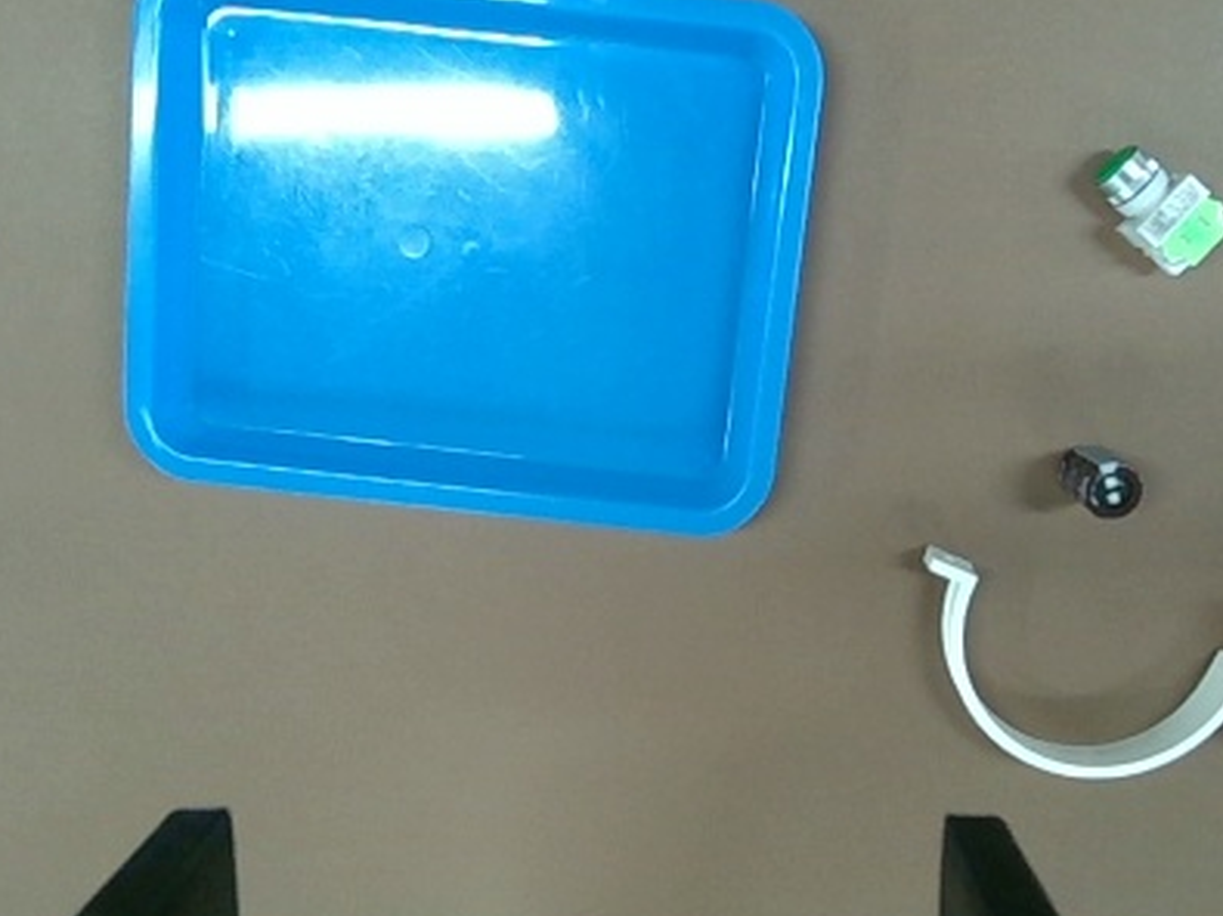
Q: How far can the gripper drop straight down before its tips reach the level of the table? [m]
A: 0.473
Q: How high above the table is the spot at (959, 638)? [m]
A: 0.022
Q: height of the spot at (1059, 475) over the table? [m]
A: 0.000
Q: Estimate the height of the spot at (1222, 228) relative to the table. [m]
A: 0.029
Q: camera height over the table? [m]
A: 0.623
